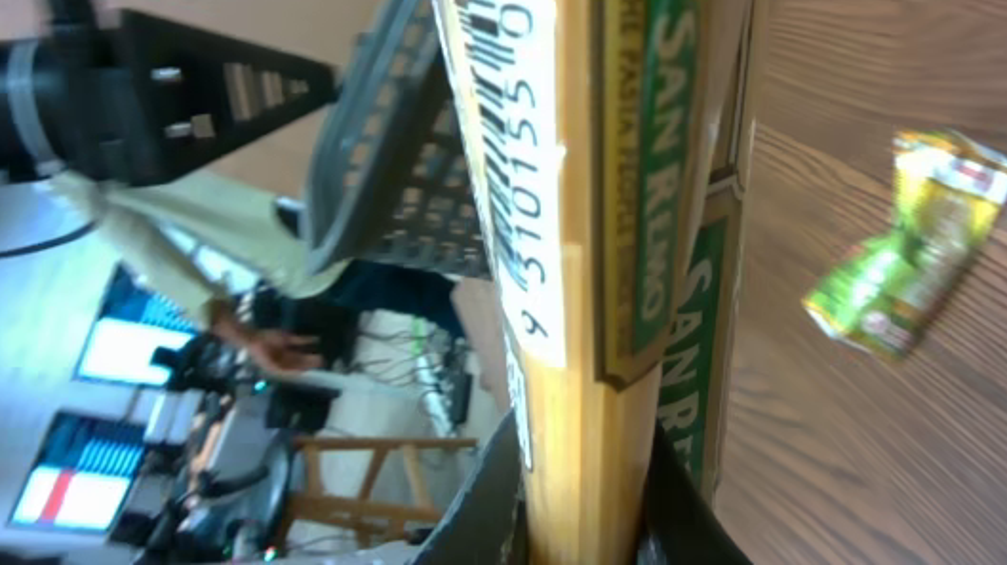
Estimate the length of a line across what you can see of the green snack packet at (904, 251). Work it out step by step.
True span ≈ 13.2 cm
Endpoints: (851, 345), (968, 142)
Span in the image = √((968 − 851)² + (345 − 142)²) = 234 px
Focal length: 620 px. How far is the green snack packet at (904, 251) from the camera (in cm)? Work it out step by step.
Depth = focal length × true span / span in the image = 620 × 13.2 / 234 = 35.0 cm
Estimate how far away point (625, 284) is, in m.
0.062
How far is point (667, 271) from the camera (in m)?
0.065
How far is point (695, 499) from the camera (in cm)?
6.7
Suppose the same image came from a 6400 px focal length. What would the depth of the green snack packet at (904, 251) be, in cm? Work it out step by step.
Depth = focal length × true span / span in the image = 6400 × 13.2 / 234 = 361.0 cm
